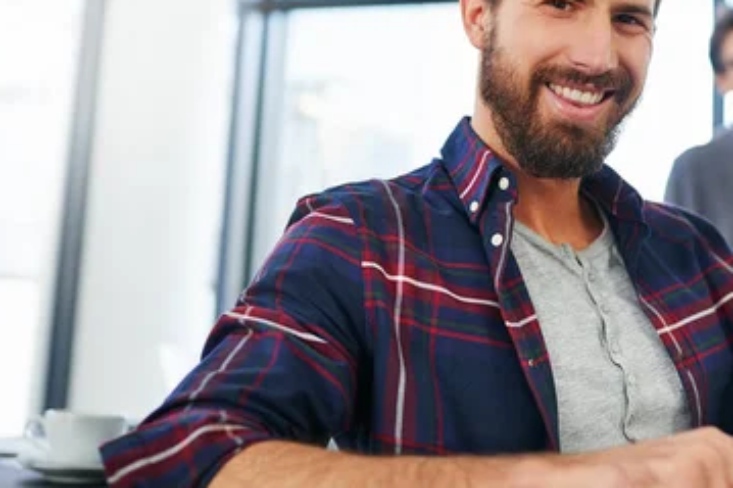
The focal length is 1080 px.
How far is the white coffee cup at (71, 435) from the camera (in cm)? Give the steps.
Edge pixels: (38, 419), (127, 428)
Physical span ≈ 9.7 cm
Span in pixels = sqrt((127 - 38)^2 + (428 - 419)^2) = 89 px
Depth = focal length * physical span / span in pixels = 1080 * 9.7 / 89 = 117.7 cm
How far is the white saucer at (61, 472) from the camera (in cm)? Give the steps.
Edge pixels: (21, 466), (105, 475)
Physical span ≈ 9.1 cm
Span in pixels = sqrt((105 - 21)^2 + (475 - 466)^2) = 84 px
Depth = focal length * physical span / span in pixels = 1080 * 9.1 / 84 = 117.0 cm
